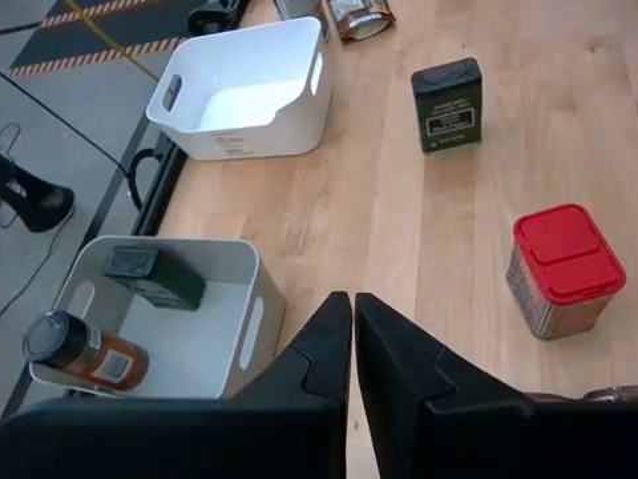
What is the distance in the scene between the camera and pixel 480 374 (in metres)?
0.066

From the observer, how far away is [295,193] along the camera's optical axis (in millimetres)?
469

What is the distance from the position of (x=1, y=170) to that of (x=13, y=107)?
1116mm

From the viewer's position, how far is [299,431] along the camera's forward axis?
3.4 centimetres

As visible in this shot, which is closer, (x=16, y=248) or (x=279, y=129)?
(x=279, y=129)

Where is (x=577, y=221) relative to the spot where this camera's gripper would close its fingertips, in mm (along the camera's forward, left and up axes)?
(171, -159, 32)

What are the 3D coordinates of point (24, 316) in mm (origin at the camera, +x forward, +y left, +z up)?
(1655, 1160, -301)

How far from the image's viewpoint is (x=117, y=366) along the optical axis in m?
0.374

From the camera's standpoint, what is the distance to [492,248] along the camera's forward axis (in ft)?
1.229

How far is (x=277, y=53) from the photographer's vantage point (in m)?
0.528

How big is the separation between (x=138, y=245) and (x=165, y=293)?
0.163 feet

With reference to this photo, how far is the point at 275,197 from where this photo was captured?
47.4cm

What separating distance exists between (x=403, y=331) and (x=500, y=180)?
1.199 ft

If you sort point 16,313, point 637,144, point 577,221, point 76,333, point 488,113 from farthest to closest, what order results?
point 16,313, point 488,113, point 637,144, point 76,333, point 577,221

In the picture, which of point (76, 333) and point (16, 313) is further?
point (16, 313)

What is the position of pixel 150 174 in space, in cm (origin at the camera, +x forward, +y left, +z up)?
(173.4, 68.3, 26.1)

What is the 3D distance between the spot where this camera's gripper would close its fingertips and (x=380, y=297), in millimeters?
278

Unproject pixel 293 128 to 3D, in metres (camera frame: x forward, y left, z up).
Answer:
(0.459, 0.028, 0.118)

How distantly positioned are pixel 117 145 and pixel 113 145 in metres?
0.027

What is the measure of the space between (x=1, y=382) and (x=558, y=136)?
1.887 m

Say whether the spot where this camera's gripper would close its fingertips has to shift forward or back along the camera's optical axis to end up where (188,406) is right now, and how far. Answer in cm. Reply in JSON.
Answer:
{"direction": "back", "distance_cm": 7.4}

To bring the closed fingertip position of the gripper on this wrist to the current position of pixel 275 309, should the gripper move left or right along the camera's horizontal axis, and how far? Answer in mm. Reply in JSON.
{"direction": "left", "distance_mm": 46}

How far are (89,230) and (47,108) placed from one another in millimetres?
974

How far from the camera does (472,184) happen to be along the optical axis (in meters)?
0.411

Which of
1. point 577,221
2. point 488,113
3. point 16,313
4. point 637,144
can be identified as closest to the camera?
point 577,221

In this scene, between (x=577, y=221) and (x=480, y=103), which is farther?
(x=480, y=103)

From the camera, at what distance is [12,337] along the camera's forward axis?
1619 mm
